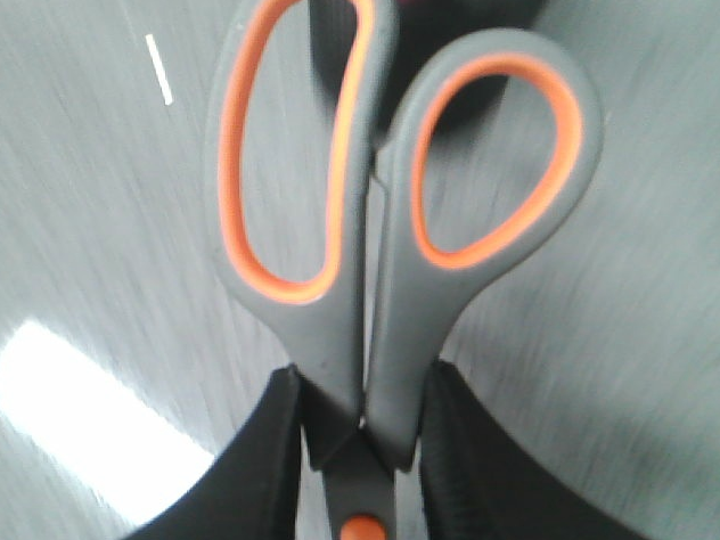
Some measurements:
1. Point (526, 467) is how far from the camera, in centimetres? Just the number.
7.6
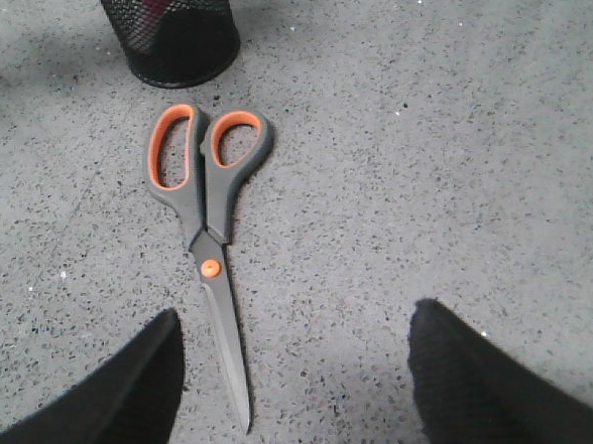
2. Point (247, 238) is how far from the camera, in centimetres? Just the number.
27.5
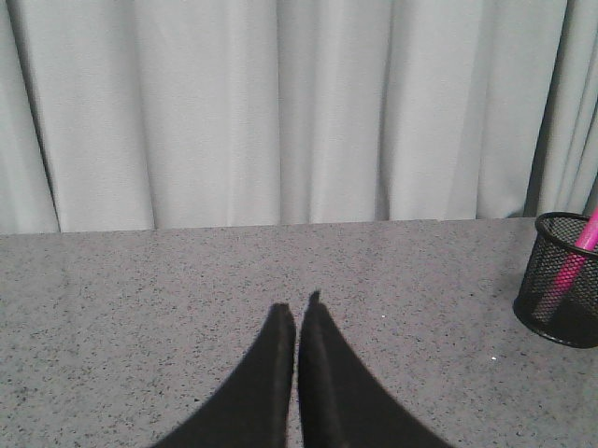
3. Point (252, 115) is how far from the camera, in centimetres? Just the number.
52.4
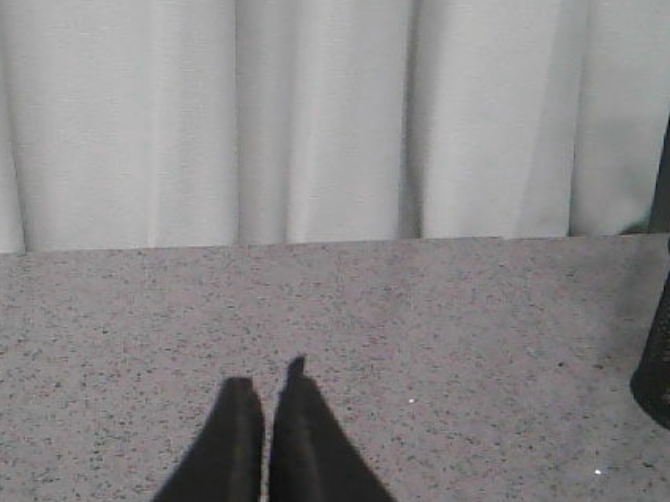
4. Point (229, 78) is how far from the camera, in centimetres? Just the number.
53.6
